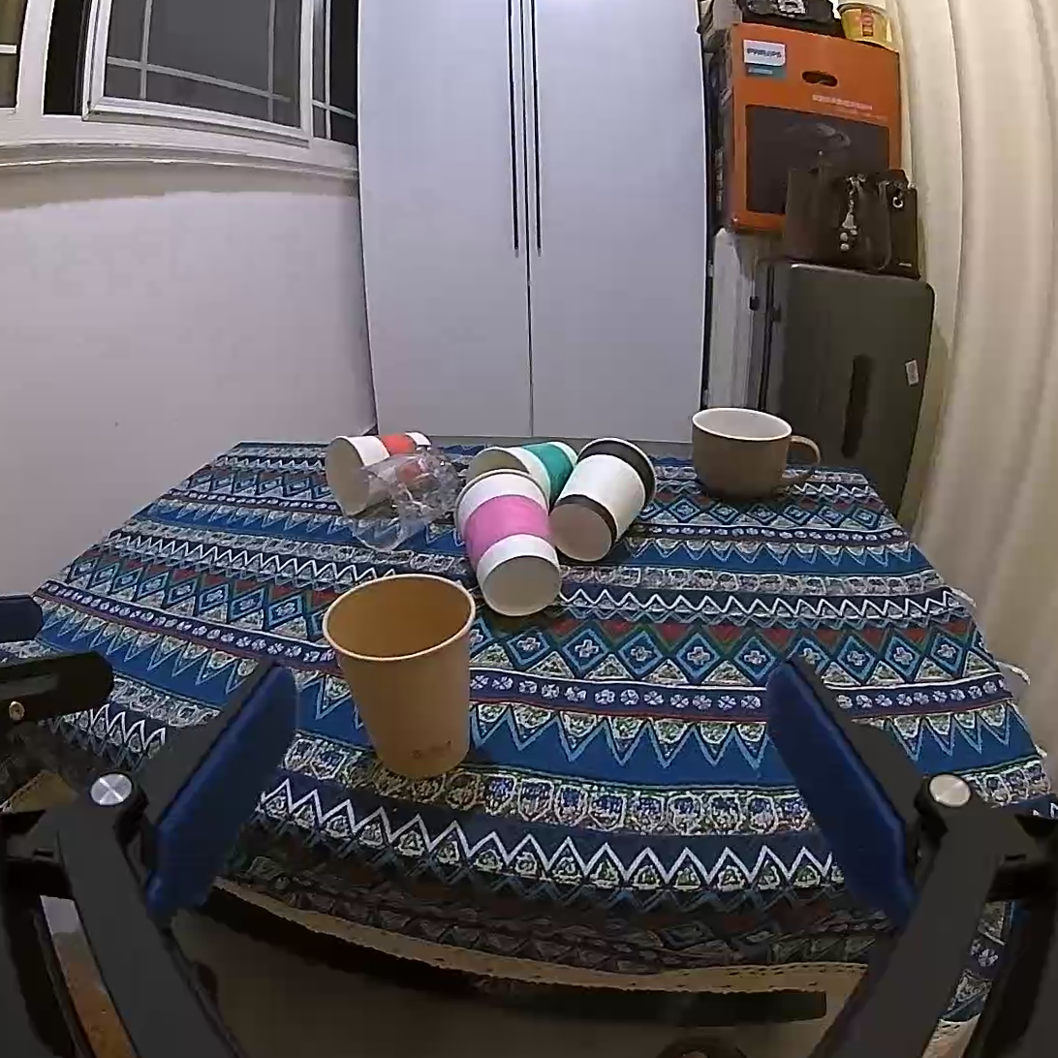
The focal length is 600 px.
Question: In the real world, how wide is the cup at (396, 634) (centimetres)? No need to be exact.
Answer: about 6 cm

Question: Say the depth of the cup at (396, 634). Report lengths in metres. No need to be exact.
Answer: about 0.29 m

